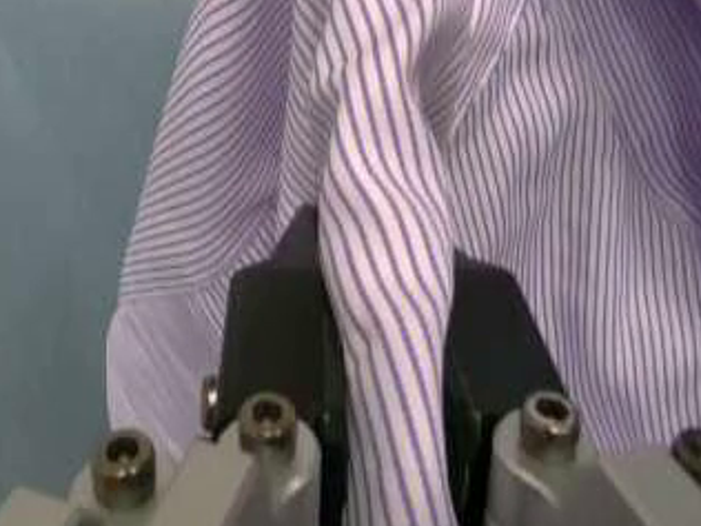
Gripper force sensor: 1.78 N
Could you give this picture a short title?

Gripper Pinching a Striped Shirt

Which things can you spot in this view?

I can see a purple and white striped garment, two black gripper fingers, grey gripper parts with metal screws, and a plain blue-grey surface.

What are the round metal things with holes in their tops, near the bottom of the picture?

Socket-head screws

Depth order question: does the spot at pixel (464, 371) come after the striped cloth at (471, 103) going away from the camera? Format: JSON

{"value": false}

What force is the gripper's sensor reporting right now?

The gripper force sensor reads 1.78 N.

